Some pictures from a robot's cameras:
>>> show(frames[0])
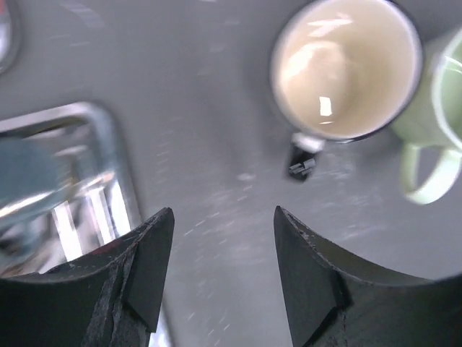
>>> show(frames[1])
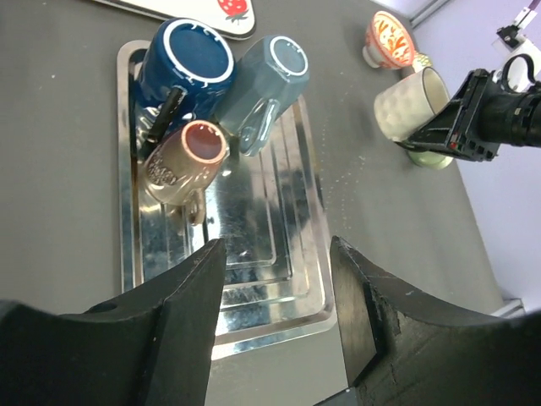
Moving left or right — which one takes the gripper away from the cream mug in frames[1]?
right
